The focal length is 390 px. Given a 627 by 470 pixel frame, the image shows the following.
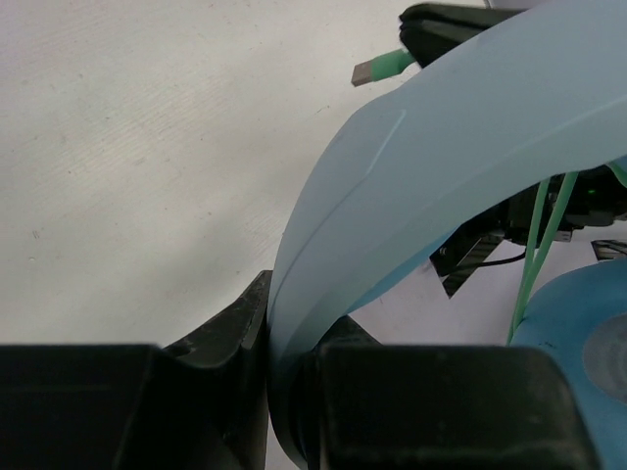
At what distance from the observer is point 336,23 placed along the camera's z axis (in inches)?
17.46

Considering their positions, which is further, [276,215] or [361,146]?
[276,215]

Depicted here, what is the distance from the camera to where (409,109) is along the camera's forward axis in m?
0.072

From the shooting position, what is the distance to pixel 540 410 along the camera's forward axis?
3.1 cm

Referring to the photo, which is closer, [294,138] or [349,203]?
[349,203]

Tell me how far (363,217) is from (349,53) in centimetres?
44.3

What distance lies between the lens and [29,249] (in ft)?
1.015

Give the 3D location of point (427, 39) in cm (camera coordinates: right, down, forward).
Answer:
(5.1, -8.3, 15.9)

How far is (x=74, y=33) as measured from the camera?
320 millimetres

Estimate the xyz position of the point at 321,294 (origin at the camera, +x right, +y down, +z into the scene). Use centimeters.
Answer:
(0.3, 1.0, 7.0)

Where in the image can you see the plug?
(375, 69)

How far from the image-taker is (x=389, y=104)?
7.8 centimetres

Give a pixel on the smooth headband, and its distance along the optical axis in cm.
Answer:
(431, 166), 6.2 cm

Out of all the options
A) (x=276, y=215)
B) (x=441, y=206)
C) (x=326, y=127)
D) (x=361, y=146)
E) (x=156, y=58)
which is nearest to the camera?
(x=441, y=206)

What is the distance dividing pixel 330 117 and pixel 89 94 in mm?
244

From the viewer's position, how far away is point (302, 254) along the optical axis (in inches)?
3.11

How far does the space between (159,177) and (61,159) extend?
79mm

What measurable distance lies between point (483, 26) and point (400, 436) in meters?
0.176

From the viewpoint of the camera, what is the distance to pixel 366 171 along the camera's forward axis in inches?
2.82
